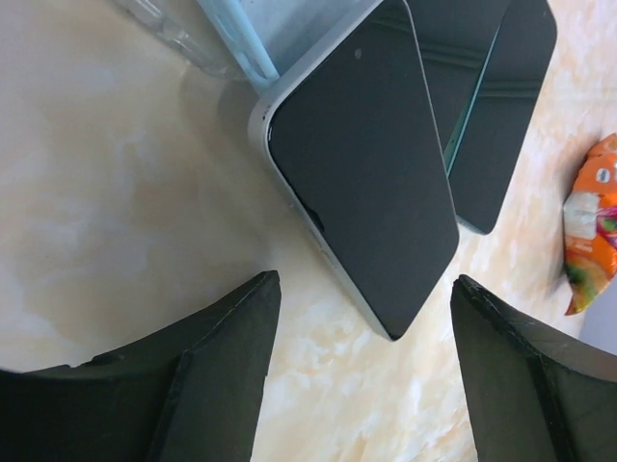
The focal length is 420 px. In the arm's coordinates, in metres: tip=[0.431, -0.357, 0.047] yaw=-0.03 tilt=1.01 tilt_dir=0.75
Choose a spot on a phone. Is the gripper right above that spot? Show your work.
Phone: at (343, 135)
Where the gripper would land: (328, 274)
Error right in the picture ≈ -0.009 m (as if seen from straight overhead; perspective puts the point's pixel right of the landing spot)
Error up in the picture ≈ 0.053 m
Picture right, in the arm's axes = (cos(yaw), sin(yaw)) = (cos(-0.03), sin(-0.03)) = (1.000, -0.030)
Picture up, in the arm's axes = (-sin(yaw), cos(yaw)) = (0.030, 1.000)
Move = error right × picture right + error up × picture up = -0.009 × (1.000, -0.030) + 0.053 × (0.030, 1.000) = (-0.007, 0.053) m
New position = tip + move = (0.431, -0.357) + (-0.007, 0.053) = (0.424, -0.304) m
Length of the move = √((-0.007)² + 0.053²) = 0.053 m
Lined up (within 0.02 m)? 0.053 ≥ 0.02, so no
